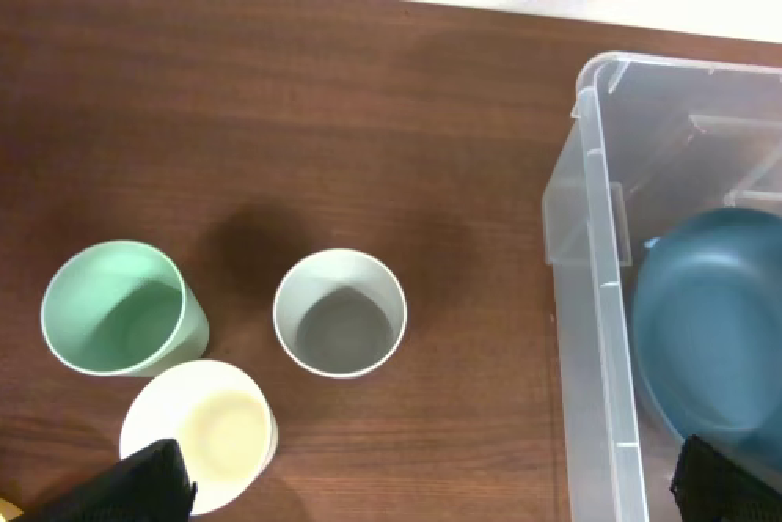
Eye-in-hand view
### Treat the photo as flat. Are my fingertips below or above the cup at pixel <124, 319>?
In the photo, the fingertips are below the cup at pixel <124, 319>.

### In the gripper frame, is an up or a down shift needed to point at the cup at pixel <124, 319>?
It's down in the gripper's frame.

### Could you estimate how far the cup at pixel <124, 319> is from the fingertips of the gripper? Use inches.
About 13.2 inches straight-line.

